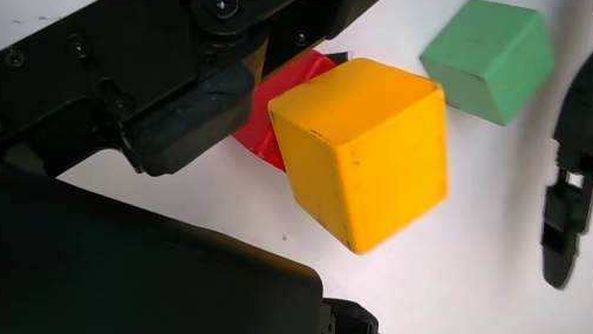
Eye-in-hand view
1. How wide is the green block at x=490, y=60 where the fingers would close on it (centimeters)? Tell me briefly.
Around 6.4 centimeters across.
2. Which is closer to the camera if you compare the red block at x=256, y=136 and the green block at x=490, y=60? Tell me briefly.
That would be the red block.
